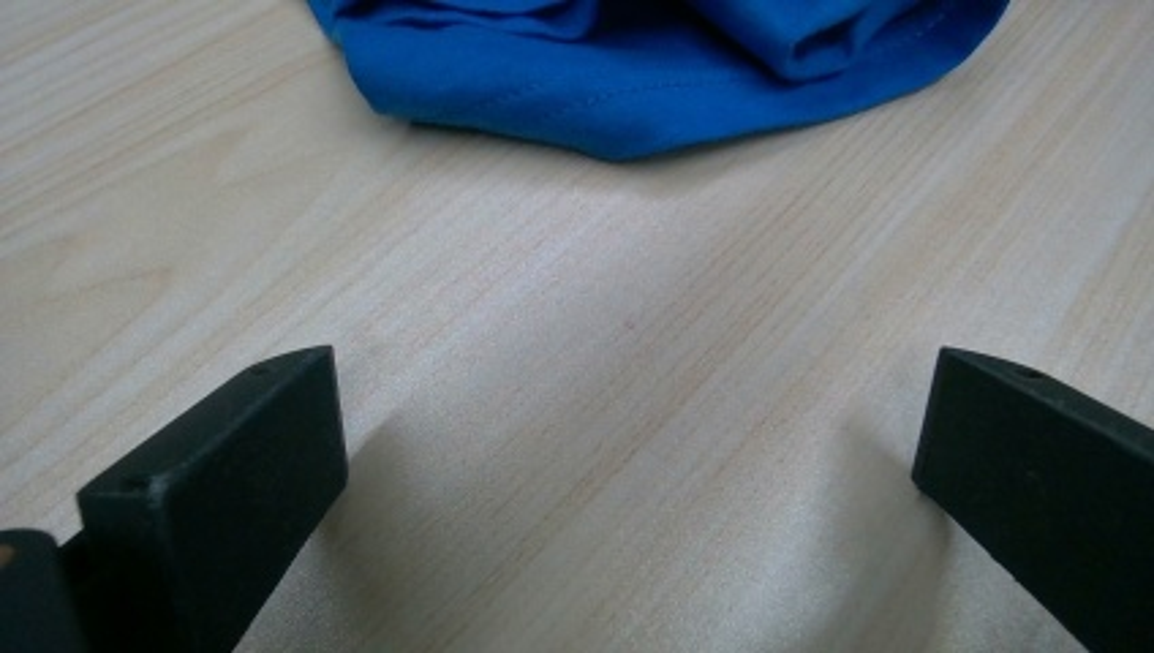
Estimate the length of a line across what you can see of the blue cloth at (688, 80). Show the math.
Actual span ~ 12.7 cm
Endpoints: (355, 80), (934, 80)
Span in pixels = 934 - 355 = 579 px
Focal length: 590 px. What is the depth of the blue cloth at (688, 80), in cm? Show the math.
Depth = focal length * actual span / span in pixels = 590 * 12.7 / 579 = 12.9 cm
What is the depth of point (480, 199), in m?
0.123
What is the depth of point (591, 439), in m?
0.100
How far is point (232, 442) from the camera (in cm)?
6.3
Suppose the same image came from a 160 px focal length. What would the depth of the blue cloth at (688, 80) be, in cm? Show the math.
Depth = focal length * actual span / span in pixels = 160 * 12.7 / 579 = 3.5 cm
